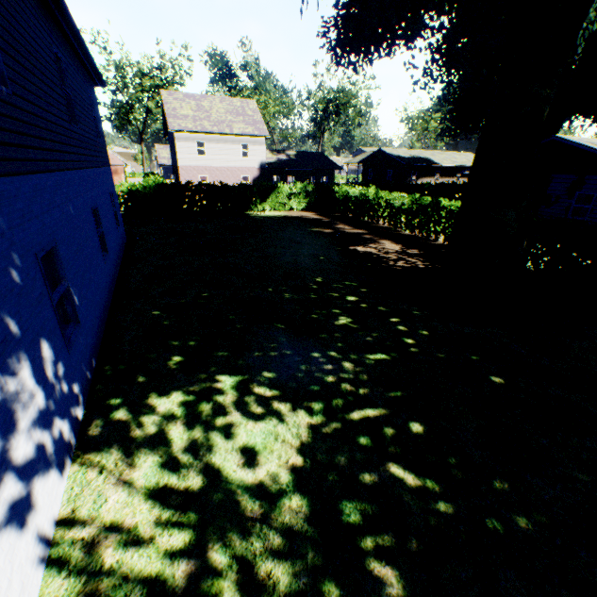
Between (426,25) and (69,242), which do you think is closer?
(69,242)

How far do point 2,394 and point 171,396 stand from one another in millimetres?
2650

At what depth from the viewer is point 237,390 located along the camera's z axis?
539 centimetres

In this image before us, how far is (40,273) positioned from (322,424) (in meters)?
4.52

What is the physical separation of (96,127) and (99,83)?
102 inches

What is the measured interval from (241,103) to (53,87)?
1471 inches

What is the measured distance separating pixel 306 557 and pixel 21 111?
6813 millimetres

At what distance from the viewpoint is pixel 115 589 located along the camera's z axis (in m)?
2.84

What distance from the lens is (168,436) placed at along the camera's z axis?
14.6ft

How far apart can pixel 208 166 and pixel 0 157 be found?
34936 millimetres

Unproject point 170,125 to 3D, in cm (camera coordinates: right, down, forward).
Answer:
(-1359, -1833, 3213)

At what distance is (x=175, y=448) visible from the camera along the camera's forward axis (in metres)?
4.27

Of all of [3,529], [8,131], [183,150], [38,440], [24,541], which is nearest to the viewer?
[3,529]

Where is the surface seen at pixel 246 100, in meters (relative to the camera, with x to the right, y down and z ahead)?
(-6.54, -25.14, 38.37)

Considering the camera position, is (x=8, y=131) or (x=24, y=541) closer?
(x=24, y=541)

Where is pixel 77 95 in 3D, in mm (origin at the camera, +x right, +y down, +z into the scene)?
(-6451, -5935, 8863)

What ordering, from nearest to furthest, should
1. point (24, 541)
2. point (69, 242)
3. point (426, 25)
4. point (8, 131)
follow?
point (24, 541) < point (8, 131) < point (69, 242) < point (426, 25)

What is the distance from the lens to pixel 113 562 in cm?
304

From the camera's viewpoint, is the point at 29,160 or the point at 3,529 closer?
the point at 3,529

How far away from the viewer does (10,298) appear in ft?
10.5

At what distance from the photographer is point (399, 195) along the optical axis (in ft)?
60.9

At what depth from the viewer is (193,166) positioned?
112 feet

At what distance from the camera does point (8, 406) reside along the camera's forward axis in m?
2.81
